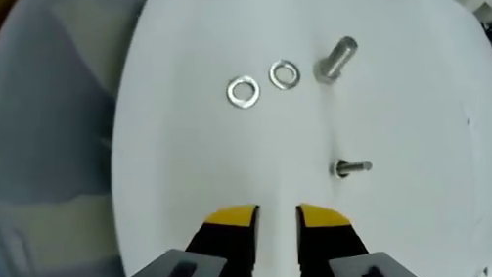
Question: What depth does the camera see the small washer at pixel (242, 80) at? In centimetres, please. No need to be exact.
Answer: 22 cm

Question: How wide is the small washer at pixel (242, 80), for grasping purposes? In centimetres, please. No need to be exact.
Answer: 3 cm

